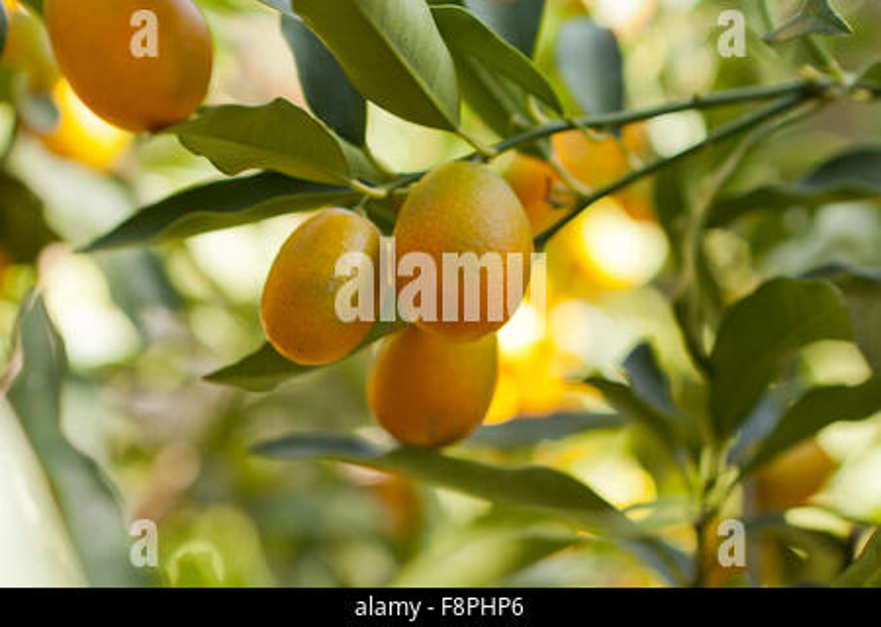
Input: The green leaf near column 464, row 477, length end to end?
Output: About 8.7 centimetres.
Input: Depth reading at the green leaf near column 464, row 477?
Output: About 34.9 centimetres.
